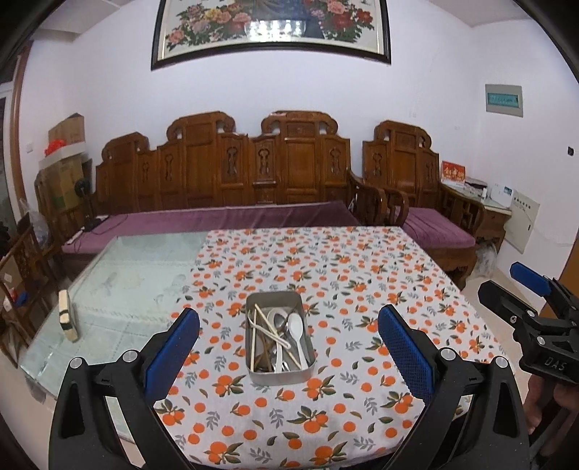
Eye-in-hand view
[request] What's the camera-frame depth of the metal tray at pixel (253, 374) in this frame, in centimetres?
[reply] Roughly 33.0 centimetres.
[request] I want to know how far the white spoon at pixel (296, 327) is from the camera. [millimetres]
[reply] Somewhere near 457 millimetres.
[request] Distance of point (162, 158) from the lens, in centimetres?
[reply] 136.6 centimetres or so.
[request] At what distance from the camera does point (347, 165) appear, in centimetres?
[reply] I'd say 145.3 centimetres.
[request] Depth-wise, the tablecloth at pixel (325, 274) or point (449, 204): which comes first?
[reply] Going with the tablecloth at pixel (325, 274).
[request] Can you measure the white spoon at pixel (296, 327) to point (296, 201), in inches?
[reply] My estimate is 45.2 inches.
